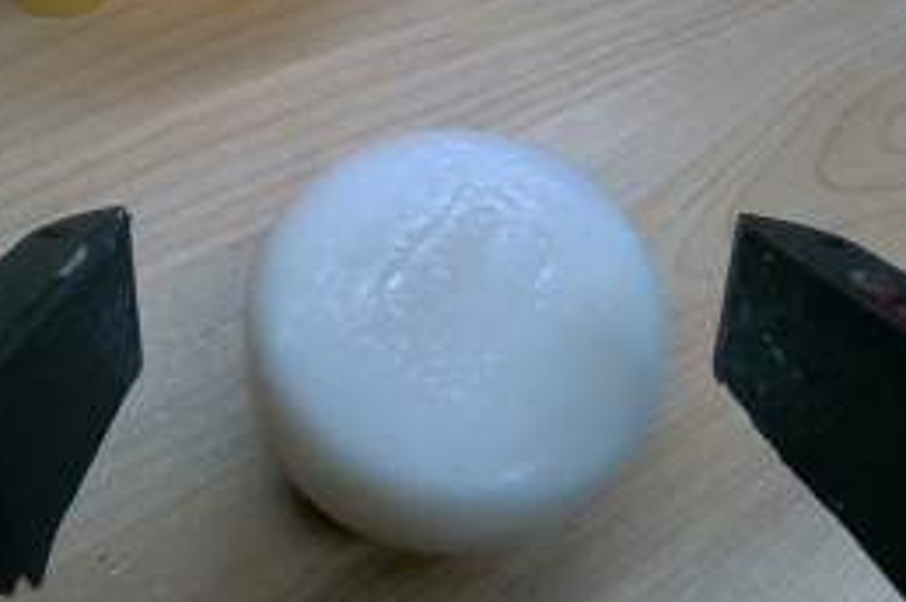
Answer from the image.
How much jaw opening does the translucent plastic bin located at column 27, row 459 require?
I can't spot any translucent plastic bin.
Point to the white round soap-like puck, then give the depth in m.
column 459, row 334, 0.105 meters
